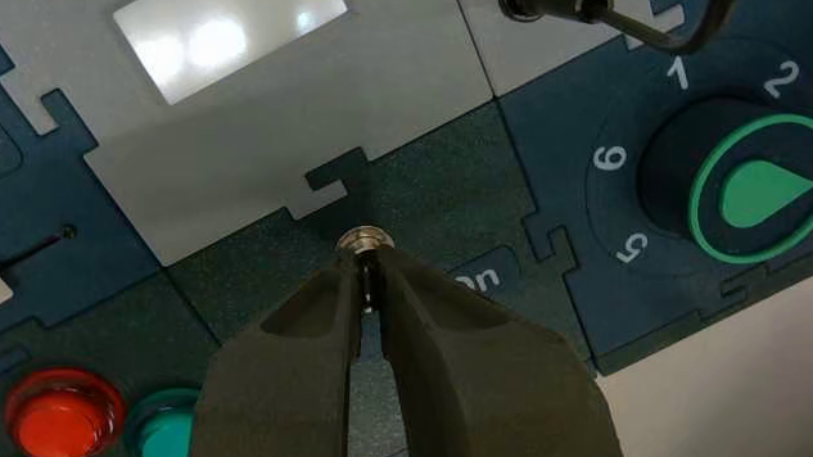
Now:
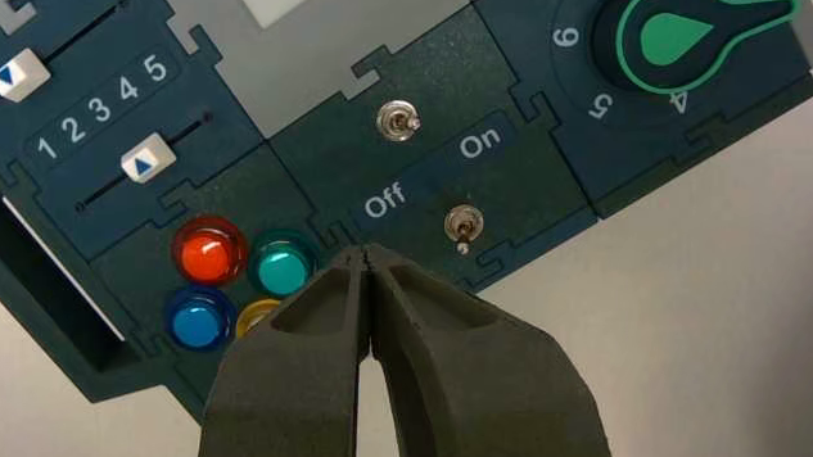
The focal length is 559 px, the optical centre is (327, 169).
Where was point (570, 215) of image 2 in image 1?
hidden
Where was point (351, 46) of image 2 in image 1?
[310, 146]
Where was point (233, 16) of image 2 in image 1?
[119, 79]
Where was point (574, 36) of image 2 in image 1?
[620, 158]
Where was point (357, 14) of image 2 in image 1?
[324, 98]
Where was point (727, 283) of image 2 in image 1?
[673, 376]
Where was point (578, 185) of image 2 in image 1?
[583, 336]
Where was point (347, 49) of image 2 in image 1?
[303, 149]
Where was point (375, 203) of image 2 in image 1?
hidden
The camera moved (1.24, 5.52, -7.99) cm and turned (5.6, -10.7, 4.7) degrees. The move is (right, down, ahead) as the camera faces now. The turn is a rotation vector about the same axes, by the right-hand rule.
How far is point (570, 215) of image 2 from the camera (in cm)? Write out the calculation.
In image 1: hidden, so can't triangulate
Estimated depth ≈ 23.6 cm
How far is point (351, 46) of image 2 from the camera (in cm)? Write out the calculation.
In image 1: (310, 146)
Lens distortion: small
Without the rotation = (310, 146) rotated by (-5.6, 10.7, -4.7) degrees = (416, 198)
Parallax in y = 198 − 46 = 152 px
Pixels from centre = 198 − 169 = 29 px
Depth = (focal length × move down − pixels from centre × move ahead) / parallax = (559 × 5.52 − 29 × (-7.99)) / 152 = (3085.68 − (-231.71)) / 152 = 3317.39 / 152 = 21.8 cm
